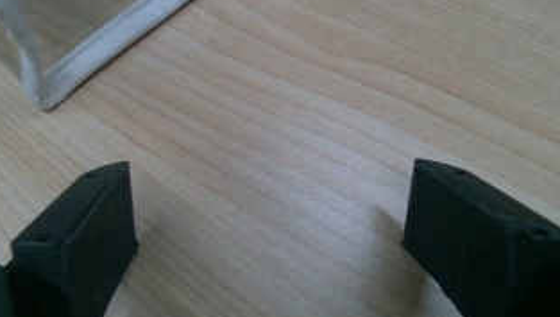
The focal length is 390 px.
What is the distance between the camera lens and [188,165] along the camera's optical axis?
0.388 feet

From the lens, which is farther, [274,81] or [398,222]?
[274,81]

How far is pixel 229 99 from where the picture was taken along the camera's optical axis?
132 millimetres

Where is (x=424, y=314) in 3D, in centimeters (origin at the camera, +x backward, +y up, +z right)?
(-10.5, -4.0, 3.7)

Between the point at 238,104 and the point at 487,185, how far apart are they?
7.8cm

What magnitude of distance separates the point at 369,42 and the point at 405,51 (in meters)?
0.013

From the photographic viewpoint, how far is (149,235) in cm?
10.7

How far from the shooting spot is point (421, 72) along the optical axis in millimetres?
144

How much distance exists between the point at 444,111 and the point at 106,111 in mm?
114

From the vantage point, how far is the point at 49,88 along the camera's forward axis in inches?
4.90

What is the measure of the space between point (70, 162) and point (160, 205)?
3.3cm

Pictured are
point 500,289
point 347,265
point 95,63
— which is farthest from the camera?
point 95,63

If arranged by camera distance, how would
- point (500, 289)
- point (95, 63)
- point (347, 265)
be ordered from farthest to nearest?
point (95, 63) → point (347, 265) → point (500, 289)

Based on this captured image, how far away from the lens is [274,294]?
0.103 metres

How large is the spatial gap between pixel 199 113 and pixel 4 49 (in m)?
0.080

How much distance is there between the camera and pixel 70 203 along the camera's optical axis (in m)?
0.067

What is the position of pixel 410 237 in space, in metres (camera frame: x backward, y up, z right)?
(-0.104, -0.020, 0.033)

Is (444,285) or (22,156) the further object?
(22,156)

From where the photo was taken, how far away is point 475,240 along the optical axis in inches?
2.83

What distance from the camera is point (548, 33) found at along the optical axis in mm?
159

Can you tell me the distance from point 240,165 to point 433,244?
59 millimetres

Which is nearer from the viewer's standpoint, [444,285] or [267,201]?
[444,285]

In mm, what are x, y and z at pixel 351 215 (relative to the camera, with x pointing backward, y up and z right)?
(-116, -17, 20)
